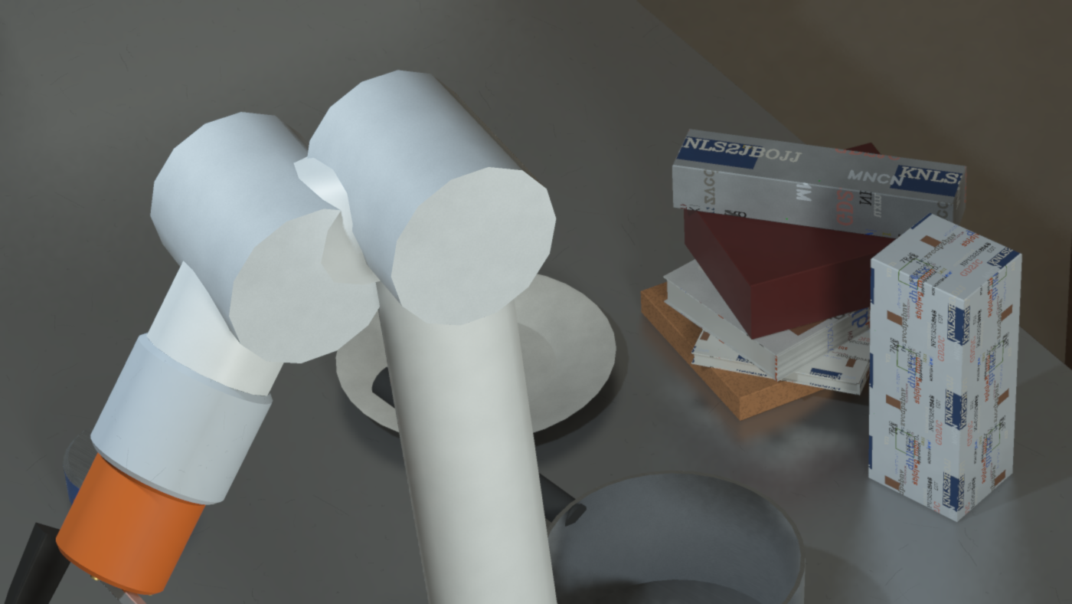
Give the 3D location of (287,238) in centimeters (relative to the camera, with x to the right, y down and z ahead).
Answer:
(-11.7, -3.0, 168.6)

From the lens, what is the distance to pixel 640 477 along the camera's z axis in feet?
7.64

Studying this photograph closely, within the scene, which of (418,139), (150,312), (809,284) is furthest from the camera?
(150,312)

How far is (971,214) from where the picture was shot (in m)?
4.26

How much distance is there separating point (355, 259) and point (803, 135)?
2.74 metres

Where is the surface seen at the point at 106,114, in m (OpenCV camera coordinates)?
(-0.343, -0.150, 2.857)

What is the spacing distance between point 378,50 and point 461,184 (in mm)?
1270

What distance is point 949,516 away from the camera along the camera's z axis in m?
2.42

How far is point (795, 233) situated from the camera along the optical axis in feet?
8.26

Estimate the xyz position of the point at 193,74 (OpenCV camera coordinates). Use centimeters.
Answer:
(-27.8, -18.4, 289.5)

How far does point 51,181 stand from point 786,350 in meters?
0.64

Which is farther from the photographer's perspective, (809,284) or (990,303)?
(809,284)

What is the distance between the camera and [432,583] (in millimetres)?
1850

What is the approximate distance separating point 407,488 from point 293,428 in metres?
0.11

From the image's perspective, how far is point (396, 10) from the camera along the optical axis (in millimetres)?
2956

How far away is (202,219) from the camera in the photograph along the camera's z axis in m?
1.71

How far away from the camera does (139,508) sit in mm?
1733

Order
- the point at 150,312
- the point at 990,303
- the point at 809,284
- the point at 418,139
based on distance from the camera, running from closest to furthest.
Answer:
1. the point at 418,139
2. the point at 990,303
3. the point at 809,284
4. the point at 150,312

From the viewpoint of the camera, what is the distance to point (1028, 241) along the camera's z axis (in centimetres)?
420.8

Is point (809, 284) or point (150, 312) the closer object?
point (809, 284)

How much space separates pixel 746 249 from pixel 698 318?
7.6 cm

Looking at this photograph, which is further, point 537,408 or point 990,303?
point 537,408

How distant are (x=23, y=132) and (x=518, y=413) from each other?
115.2cm
